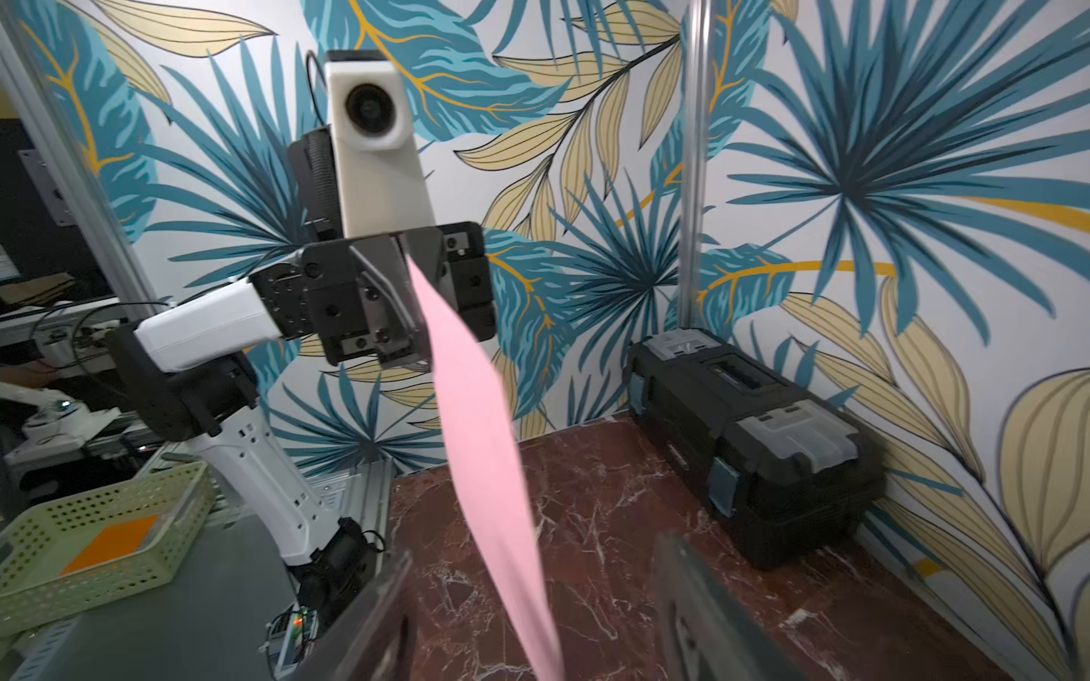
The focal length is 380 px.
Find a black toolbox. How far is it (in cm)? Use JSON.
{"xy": [781, 466], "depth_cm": 49.4}
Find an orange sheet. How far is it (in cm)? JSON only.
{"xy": [119, 540], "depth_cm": 73.0}
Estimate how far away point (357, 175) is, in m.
0.195
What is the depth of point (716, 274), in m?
0.810
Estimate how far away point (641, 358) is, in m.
0.779
